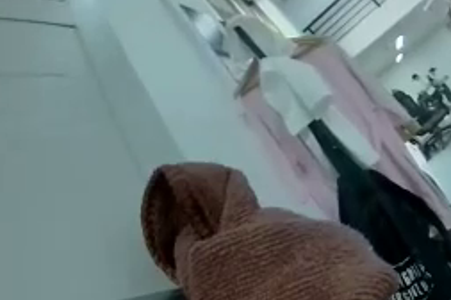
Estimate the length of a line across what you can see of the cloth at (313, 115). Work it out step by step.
True size ≈ 15.7 cm
Endpoints: (290, 133), (333, 100)
Size in pixels = √((333 - 290)² + (133 - 100)²) = 54 px
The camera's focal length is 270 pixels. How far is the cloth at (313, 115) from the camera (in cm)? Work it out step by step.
Distance from the camera = focal length × true size / size in pixels = 270 × 15.7 / 54 = 78.5 cm
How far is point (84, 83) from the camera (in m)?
0.14
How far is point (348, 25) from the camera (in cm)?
502.7
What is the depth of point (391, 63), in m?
4.66
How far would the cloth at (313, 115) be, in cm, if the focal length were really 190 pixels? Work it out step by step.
Distance from the camera = focal length × true size / size in pixels = 190 × 15.7 / 54 = 55.2 cm
